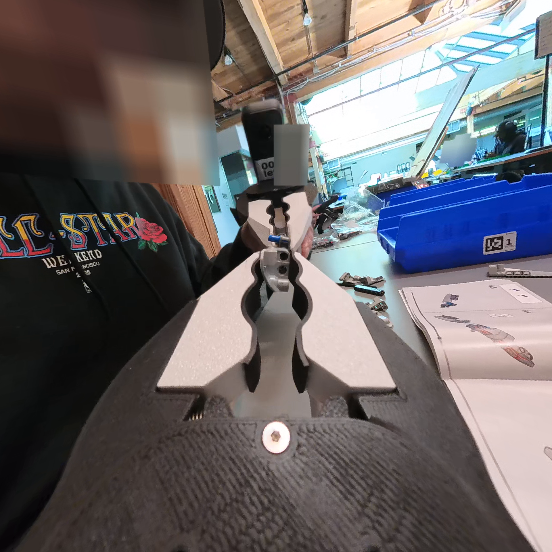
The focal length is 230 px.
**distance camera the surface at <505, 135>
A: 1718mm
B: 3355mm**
B

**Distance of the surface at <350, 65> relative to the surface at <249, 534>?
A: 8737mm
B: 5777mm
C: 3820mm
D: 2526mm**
B

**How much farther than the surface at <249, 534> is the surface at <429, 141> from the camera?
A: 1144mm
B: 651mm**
A

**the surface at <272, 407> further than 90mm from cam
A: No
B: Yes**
B

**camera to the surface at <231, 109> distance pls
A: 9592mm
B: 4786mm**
B

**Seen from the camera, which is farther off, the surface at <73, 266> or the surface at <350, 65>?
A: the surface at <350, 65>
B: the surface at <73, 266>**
A

